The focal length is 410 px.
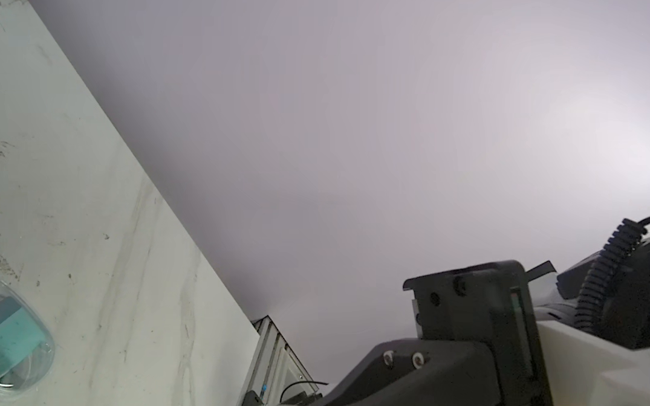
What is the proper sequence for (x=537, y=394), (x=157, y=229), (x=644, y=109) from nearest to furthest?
1. (x=537, y=394)
2. (x=157, y=229)
3. (x=644, y=109)

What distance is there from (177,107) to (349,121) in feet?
1.033

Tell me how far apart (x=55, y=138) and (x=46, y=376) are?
32.0 centimetres

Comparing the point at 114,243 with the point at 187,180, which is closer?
the point at 114,243

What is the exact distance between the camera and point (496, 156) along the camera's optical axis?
2.469ft

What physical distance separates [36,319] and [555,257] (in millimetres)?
824

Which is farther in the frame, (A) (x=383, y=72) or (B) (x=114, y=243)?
(A) (x=383, y=72)

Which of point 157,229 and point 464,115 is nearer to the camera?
point 157,229

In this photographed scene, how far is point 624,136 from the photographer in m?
0.734

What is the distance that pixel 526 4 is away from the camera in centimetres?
69.4

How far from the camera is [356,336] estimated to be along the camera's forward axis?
853 mm

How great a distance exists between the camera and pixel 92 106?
67.5 centimetres

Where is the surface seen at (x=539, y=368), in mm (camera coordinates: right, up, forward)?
(84, -62, 160)

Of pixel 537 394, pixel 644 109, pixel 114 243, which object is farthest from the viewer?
pixel 644 109

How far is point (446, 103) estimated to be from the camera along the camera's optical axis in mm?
735

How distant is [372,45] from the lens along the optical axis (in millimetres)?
718

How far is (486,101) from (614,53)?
204 mm

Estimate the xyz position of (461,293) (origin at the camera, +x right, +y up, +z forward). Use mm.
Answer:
(56, -36, 169)

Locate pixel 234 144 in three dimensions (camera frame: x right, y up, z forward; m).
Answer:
(-0.170, 0.100, 0.767)

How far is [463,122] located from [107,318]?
24.65 inches

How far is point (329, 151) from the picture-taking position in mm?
764

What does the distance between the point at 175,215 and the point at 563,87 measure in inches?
28.76

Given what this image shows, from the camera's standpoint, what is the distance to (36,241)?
43.5 centimetres
